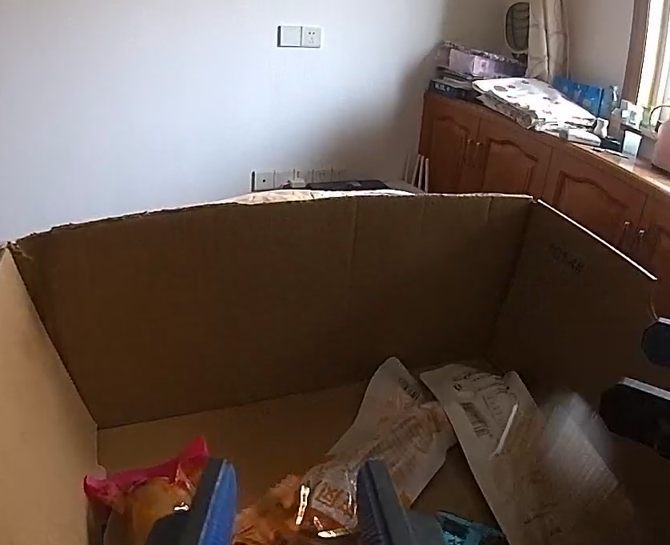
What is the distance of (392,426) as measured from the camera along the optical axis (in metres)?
0.26

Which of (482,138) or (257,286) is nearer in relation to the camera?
(257,286)

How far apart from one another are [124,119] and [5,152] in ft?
1.54

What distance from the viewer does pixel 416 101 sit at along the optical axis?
2063mm

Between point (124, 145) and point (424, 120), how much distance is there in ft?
4.12

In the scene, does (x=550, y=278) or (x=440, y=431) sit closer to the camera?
(x=440, y=431)

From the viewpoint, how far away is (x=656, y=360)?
0.541 feet

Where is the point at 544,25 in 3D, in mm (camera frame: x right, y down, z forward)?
(815, -986, 1621)

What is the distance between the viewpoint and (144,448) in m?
0.24

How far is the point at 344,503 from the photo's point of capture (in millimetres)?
206

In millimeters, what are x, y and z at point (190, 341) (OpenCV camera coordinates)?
(-75, 35, 246)

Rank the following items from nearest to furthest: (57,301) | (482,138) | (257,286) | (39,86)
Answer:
1. (57,301)
2. (257,286)
3. (39,86)
4. (482,138)

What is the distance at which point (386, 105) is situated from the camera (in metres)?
2.02

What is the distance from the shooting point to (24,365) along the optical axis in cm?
16.5

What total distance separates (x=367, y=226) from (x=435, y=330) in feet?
0.31

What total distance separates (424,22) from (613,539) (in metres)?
2.09

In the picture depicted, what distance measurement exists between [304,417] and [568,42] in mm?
2004

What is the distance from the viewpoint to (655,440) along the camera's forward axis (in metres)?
0.12

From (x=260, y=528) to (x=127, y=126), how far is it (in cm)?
176.2

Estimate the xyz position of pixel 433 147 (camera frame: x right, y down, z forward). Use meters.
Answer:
(0.429, -0.549, 2.069)

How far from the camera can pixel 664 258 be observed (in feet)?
3.67

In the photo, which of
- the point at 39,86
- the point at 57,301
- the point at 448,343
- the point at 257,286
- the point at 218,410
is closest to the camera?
the point at 57,301

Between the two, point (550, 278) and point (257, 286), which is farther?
point (550, 278)
